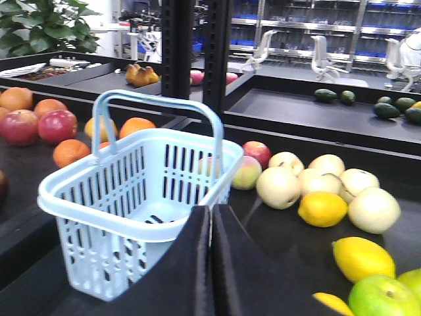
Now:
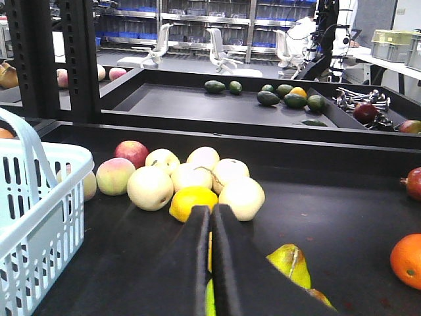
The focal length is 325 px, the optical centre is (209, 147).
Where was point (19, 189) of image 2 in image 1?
[174, 173]
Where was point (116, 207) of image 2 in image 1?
[243, 200]
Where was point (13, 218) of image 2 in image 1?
[165, 197]
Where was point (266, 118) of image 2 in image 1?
[385, 132]
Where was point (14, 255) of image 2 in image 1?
hidden
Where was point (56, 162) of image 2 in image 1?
[208, 154]
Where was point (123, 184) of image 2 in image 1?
[250, 180]
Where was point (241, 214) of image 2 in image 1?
[373, 226]
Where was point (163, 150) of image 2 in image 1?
[288, 153]
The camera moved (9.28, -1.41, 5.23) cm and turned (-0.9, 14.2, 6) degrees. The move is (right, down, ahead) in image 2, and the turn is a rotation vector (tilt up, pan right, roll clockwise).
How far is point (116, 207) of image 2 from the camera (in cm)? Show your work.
Match in image 1: (243, 200)
Lens distortion: small
With the camera's turn undone = (243, 200) rotated by (0.9, -14.2, -6) degrees = (167, 195)
Disparity in x = 167 - 116 = 51 px
Pixels from centre = 167 - 209 = -42 px
Depth = (focal length * move right - pixels from centre * move ahead) / disparity = (325 * 9.28 - (-42) * 5.23) / 51 = (3016 - (-219.66)) / 51 = 3235.66 / 51 = 63.4 cm
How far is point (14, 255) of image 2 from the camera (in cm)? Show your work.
Match in image 1: hidden, so can't triangulate
Estimated depth ~ 34.0 cm
